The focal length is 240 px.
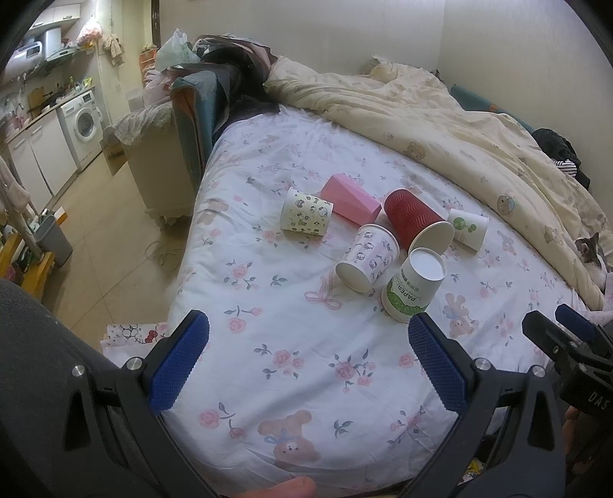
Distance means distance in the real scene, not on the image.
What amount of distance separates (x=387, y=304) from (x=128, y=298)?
1.00 meters

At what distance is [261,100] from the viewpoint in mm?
927

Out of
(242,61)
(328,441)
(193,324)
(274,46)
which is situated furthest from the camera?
(274,46)

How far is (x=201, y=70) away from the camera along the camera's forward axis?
521 mm

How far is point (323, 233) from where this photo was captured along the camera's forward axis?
35.6cm

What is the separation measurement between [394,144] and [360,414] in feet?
2.12

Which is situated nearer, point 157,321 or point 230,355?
point 230,355

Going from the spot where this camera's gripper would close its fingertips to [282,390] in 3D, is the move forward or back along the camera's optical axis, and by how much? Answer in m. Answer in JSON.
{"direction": "forward", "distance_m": 0.075}

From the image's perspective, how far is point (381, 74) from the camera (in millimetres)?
1047

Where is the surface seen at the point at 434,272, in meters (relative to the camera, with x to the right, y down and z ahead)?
(0.146, 0.031, 0.245)

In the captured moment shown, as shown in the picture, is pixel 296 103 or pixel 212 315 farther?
pixel 296 103

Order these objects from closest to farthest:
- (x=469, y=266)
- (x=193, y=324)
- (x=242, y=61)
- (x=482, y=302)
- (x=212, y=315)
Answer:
1. (x=193, y=324)
2. (x=212, y=315)
3. (x=482, y=302)
4. (x=469, y=266)
5. (x=242, y=61)

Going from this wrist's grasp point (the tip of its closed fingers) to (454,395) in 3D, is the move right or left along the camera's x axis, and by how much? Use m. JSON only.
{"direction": "right", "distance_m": 0.051}

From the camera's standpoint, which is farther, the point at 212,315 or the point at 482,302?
the point at 482,302

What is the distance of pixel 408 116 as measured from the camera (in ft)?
2.32

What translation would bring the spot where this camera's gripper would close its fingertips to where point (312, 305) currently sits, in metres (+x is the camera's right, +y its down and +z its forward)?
(0.006, 0.040, 0.157)

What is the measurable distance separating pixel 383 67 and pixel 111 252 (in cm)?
180.8

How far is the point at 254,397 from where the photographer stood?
0.639ft

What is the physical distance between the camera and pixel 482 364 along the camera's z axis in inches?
2.36

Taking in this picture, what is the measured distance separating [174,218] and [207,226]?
32.20 inches

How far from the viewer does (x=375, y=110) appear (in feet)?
2.20

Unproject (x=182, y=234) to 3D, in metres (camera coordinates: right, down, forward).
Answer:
(-0.594, -0.053, 1.000)

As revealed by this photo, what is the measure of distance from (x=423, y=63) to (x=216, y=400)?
204.3 cm

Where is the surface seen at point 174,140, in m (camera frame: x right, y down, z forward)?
(-0.448, -0.353, 0.641)

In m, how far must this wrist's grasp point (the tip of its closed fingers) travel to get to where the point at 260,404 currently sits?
0.14

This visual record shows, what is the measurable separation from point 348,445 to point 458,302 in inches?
10.24

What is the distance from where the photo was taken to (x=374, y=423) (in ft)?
0.59
